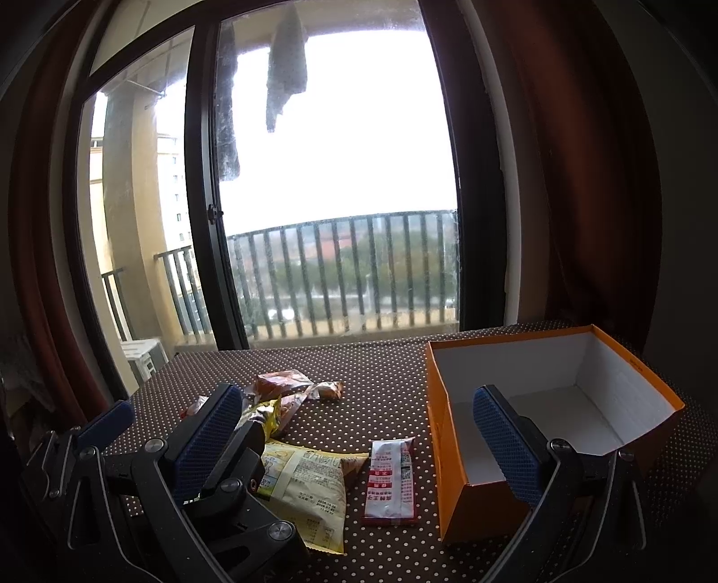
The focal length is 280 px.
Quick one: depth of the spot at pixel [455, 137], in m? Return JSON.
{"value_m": 0.591}

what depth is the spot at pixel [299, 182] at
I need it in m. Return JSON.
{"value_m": 0.691}

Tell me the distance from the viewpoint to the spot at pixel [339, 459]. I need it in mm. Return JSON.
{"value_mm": 266}

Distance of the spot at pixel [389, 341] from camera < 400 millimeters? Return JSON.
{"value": false}

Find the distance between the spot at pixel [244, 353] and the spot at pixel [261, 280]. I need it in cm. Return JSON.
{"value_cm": 24.0}

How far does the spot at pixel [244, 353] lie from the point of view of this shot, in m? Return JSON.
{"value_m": 0.672}

